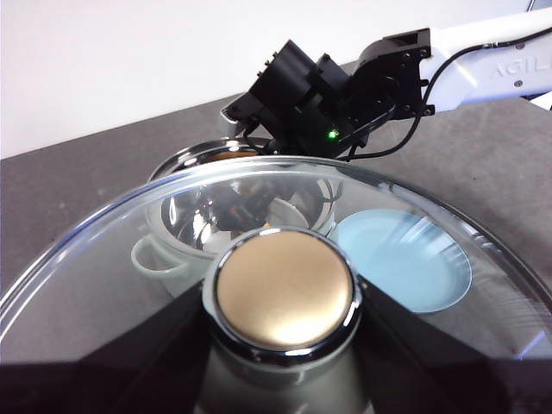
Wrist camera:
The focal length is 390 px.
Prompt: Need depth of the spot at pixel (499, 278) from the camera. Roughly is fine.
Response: ~17cm

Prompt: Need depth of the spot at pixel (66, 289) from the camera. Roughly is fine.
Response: ~18cm

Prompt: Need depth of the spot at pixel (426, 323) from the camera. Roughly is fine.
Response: ~9cm

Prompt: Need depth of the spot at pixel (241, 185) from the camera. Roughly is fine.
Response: ~21cm

